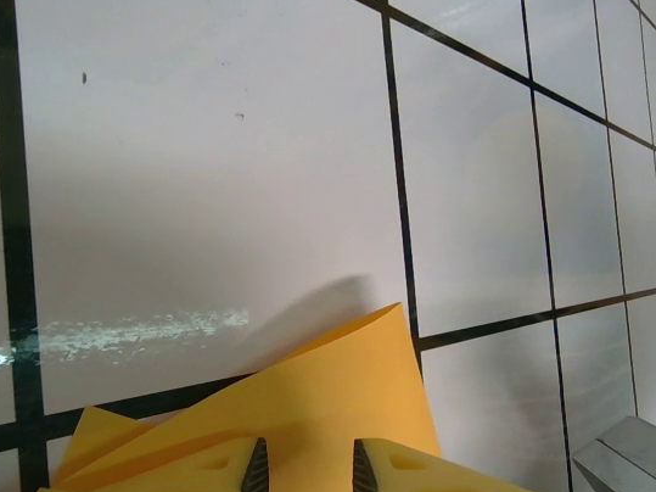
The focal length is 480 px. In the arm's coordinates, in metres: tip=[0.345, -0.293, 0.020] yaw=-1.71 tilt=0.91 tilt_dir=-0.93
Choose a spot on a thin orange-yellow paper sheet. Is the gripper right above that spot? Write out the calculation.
Thin orange-yellow paper sheet: at (349, 385)
Where the gripper would land: (280, 451)
Offset right in the image ≈ 0.020 m
Offset up in the image ≈ 0.013 m
Image right, in the arm's axes = (cos(yaw), sin(yaw)) = (cos(-1.71), sin(-1.71)) = (-0.139, -0.990)
Image up, in the arm's axes = (-sin(yaw), cos(yaw)) = (0.990, -0.139)
Move = offset right * image right + offset up * image up = 0.020 * (-0.139, -0.990) + 0.013 * (0.990, -0.139) = (0.010, -0.022) m
Target = tip + move = (0.345, -0.293) + (0.010, -0.022) = (0.355, -0.315) m
Distance to move = sqrt(0.010^2 + (-0.022)^2) = 0.024 m
Lined up (within 0.02 m)? 0.024 >= 0.02, so no
